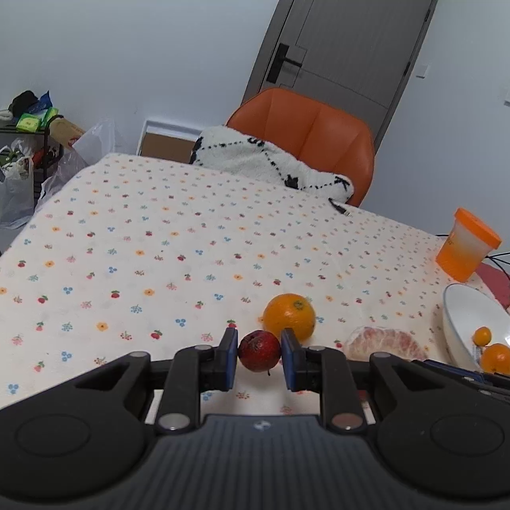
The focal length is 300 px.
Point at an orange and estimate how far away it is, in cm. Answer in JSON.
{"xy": [287, 310], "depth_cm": 19.9}
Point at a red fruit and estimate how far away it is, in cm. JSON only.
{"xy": [260, 350], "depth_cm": 13.6}
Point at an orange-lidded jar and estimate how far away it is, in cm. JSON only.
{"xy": [472, 239], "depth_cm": 39.7}
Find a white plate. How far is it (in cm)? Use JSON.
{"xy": [467, 310], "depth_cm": 31.8}
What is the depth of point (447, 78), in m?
1.067
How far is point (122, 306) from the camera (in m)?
0.190
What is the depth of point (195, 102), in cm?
138.4
